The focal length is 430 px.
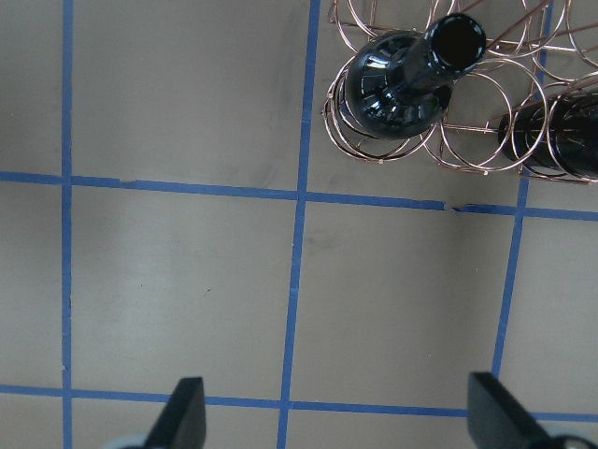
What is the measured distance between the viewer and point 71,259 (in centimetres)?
46.1

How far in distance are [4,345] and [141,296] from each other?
6.48 inches

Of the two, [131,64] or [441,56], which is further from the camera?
[131,64]

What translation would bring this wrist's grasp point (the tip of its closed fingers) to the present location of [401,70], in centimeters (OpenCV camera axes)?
(4.4, -14.6, 8.6)

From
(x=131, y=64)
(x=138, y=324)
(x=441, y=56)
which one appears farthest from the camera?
(x=138, y=324)

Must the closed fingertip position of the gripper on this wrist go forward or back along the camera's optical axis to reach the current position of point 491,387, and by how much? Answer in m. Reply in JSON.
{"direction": "back", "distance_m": 0.028}

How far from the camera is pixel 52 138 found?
17.37 inches

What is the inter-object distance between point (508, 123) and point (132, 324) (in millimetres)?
436

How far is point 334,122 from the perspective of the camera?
0.403m

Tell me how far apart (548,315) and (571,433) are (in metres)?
0.153

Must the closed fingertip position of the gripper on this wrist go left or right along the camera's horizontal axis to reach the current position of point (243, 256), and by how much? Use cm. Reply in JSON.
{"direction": "left", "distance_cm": 7.7}

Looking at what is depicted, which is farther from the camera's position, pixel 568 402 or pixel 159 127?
pixel 568 402

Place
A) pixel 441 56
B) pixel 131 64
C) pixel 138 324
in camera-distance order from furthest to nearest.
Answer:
pixel 138 324, pixel 131 64, pixel 441 56

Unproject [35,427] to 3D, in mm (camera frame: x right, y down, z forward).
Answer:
(-307, 236, 490)

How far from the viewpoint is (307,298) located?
18.69 inches

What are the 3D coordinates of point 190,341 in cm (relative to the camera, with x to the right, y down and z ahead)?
(-12.7, 13.3, 47.9)

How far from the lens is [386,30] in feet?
1.421

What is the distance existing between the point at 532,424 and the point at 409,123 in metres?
0.208

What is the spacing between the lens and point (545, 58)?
0.442 m

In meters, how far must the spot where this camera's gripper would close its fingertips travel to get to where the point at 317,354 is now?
0.337

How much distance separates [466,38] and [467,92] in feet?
0.891

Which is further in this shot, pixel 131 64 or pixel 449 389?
pixel 449 389

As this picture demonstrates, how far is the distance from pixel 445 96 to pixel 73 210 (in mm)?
383

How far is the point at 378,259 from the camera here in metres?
0.470

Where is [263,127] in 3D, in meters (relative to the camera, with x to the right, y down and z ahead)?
(-0.042, -0.097, 0.445)

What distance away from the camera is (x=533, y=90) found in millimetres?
444

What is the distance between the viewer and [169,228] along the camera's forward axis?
459 millimetres
